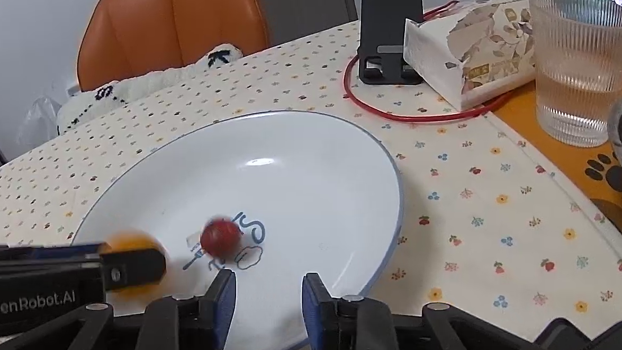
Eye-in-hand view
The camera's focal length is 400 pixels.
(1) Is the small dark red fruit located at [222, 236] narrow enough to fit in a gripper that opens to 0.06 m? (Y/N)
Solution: Y.
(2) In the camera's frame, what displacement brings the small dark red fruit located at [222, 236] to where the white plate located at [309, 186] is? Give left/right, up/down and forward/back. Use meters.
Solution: right by 0.055, up by 0.030, forward by 0.030
